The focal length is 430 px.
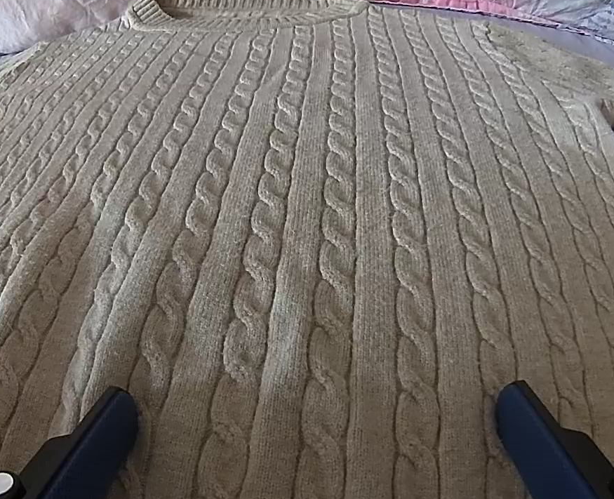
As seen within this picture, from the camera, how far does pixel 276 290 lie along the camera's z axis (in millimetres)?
136

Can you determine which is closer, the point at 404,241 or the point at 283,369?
the point at 283,369

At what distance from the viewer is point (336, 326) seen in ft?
0.418

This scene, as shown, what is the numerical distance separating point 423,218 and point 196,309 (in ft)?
0.292

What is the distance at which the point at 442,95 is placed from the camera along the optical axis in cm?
23.1

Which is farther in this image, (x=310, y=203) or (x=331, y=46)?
(x=331, y=46)

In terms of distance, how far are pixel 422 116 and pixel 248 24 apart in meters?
0.192

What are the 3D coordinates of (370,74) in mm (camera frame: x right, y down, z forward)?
(38, -107, 246)

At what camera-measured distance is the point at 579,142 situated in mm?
197

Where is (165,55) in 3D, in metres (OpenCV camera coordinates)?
(-0.103, -0.141, 0.279)

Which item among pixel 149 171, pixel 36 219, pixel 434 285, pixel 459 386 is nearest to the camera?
pixel 459 386

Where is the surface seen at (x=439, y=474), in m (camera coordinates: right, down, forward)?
(0.034, 0.057, 0.097)

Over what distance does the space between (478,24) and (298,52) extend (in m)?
0.161

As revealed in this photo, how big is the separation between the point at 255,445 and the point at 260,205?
0.091 metres

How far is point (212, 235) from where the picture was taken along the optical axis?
0.504 feet

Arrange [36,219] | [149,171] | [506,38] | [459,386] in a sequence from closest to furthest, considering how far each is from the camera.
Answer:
[459,386]
[36,219]
[149,171]
[506,38]

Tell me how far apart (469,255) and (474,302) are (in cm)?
2.1

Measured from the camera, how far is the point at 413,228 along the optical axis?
0.157m

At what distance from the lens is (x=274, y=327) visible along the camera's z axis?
127mm

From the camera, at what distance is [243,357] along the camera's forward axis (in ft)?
0.394

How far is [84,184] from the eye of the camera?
0.178 meters

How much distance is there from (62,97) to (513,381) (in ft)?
0.984

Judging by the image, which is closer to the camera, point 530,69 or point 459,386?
point 459,386
